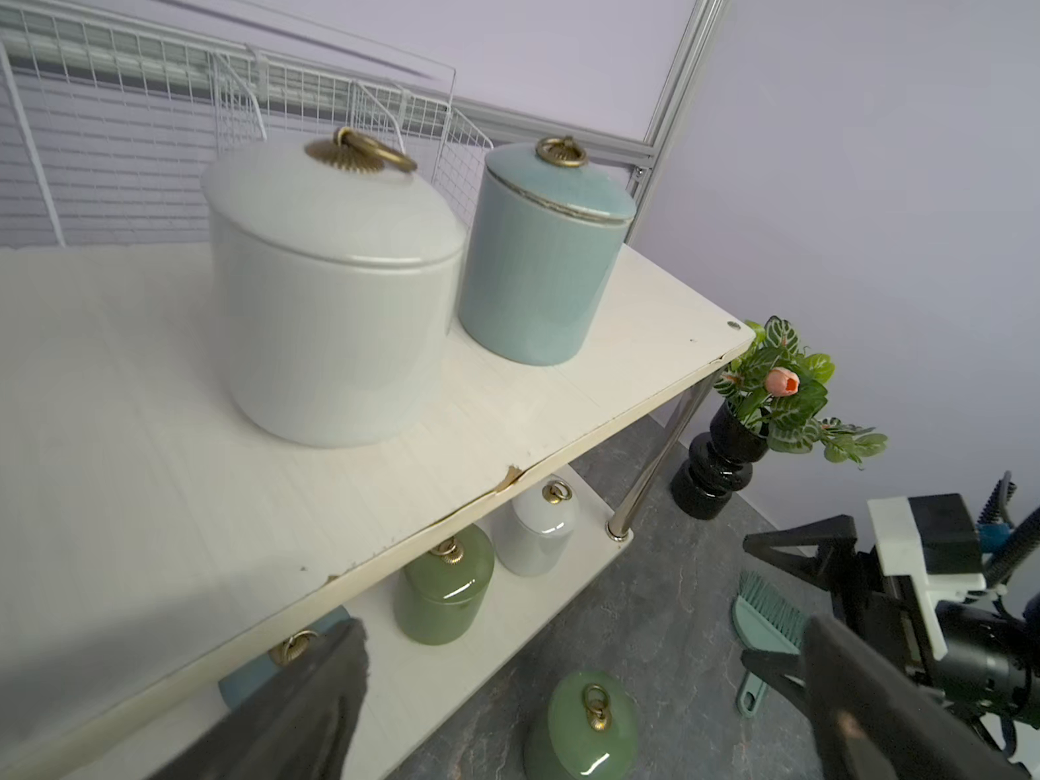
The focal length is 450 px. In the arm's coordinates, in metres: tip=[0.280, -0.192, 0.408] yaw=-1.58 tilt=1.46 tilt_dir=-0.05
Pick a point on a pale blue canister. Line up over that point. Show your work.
Pale blue canister: at (552, 210)
Spot straight below the gripper: (522, 734)
Offset right in the picture ≈ -0.023 m (measured in the arm's xy plane; from this camera angle, the point appears right of the landing spot)
Offset up in the picture ≈ 0.156 m
Picture right, in the arm's axes = (cos(yaw), sin(yaw)) = (cos(-1.58), sin(-1.58)) = (-0.009, -1.000)
Picture up, in the arm's axes = (-sin(yaw), cos(yaw)) = (1.000, -0.009)
Move = offset right × picture right + offset up × picture up = -0.023 × (-0.009, -1.000) + 0.156 × (1.000, -0.009) = (0.156, 0.022) m
Target = tip + move = (0.280, -0.192) + (0.156, 0.022) = (0.436, -0.170) m
Distance to move = √(0.156² + 0.022²) = 0.158 m
Lined up before moving (within 0.02 m)? 0.158 ≥ 0.02, so no
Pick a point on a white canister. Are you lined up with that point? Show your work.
White canister: at (337, 238)
Spot straight below the gripper: (522, 734)
Offset right in the picture ≈ -0.079 m
Offset up in the picture ≈ 0.070 m
Picture right, in the arm's axes = (cos(yaw), sin(yaw)) = (cos(-1.58), sin(-1.58)) = (-0.009, -1.000)
Picture up, in the arm's axes = (-sin(yaw), cos(yaw)) = (1.000, -0.009)
Move = offset right × picture right + offset up × picture up = -0.079 × (-0.009, -1.000) + 0.070 × (1.000, -0.009) = (0.071, 0.078) m
Target = tip + move = (0.280, -0.192) + (0.071, 0.078) = (0.351, -0.114) m
Distance to move = √(0.071² + 0.078²) = 0.105 m
Lined up (within 0.02 m)? 0.105 ≥ 0.02, so no
